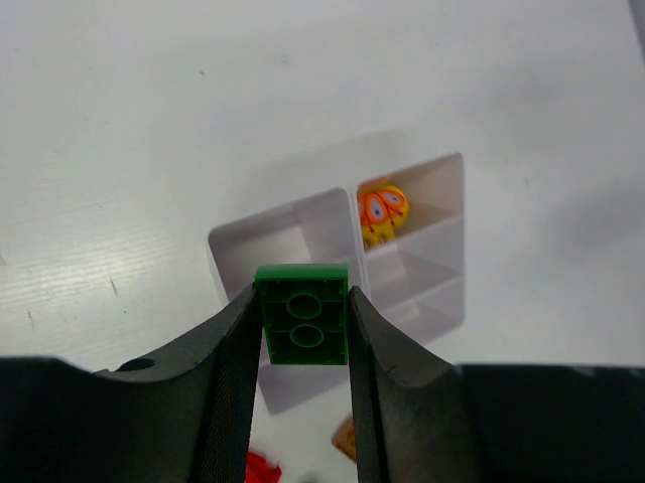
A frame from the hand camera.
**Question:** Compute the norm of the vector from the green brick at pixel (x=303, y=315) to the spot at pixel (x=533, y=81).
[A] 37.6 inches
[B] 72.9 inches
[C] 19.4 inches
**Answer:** C

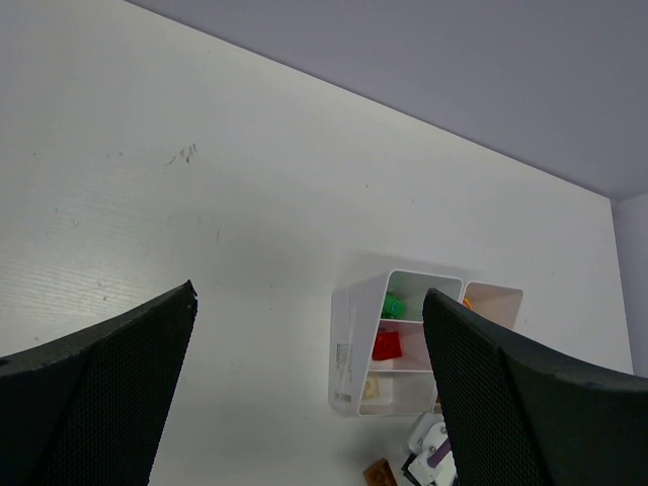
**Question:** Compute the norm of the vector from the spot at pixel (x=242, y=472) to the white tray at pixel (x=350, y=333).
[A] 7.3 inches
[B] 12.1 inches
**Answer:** A

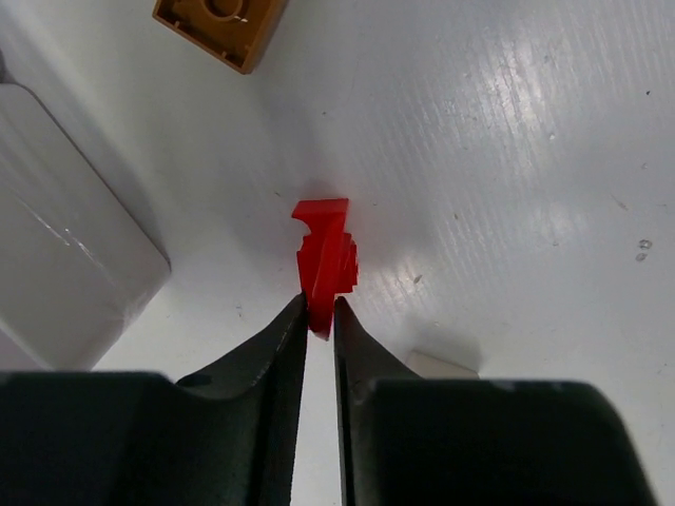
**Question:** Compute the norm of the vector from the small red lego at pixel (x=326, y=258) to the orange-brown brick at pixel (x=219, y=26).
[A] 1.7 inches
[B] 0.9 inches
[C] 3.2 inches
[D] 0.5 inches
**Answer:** C

